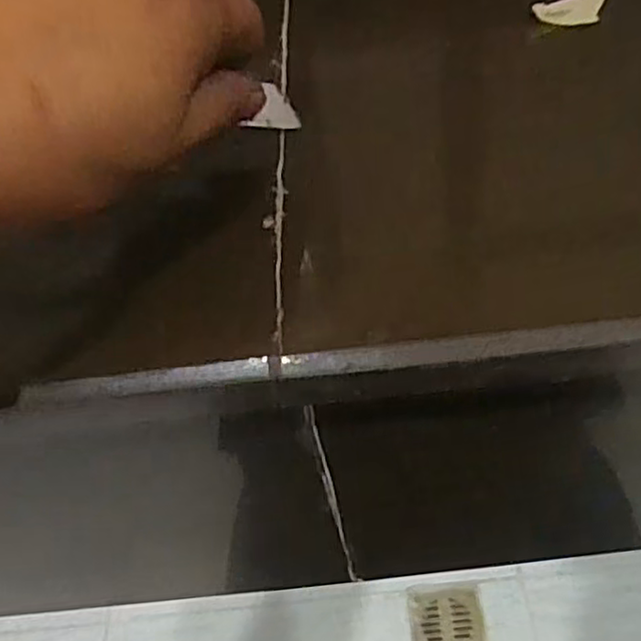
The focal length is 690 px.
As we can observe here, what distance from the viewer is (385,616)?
95.4 cm

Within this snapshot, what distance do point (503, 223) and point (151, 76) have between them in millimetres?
462

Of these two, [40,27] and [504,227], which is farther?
[504,227]

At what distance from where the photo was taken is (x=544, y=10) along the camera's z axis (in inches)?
13.05

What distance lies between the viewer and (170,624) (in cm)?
99.3

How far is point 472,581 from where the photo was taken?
0.959 m

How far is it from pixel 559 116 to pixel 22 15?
17.61 inches

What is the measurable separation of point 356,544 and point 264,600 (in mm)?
564

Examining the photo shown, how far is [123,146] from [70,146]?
0.016 meters

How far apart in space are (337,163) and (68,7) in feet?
1.666

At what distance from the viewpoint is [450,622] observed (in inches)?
36.54

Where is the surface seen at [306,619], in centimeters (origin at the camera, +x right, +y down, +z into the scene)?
(-2.0, 43.7, 97.1)

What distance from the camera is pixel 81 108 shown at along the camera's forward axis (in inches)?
7.75

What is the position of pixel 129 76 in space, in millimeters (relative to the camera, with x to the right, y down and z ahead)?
(-51, -66, 205)

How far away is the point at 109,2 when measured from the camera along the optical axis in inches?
8.09

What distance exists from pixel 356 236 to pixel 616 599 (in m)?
0.651

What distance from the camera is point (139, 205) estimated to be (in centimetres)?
29.8

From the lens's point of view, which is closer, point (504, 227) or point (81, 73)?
point (81, 73)

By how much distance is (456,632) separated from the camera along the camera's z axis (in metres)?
0.916

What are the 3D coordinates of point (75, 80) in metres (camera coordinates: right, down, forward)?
(-0.062, -0.061, 0.195)
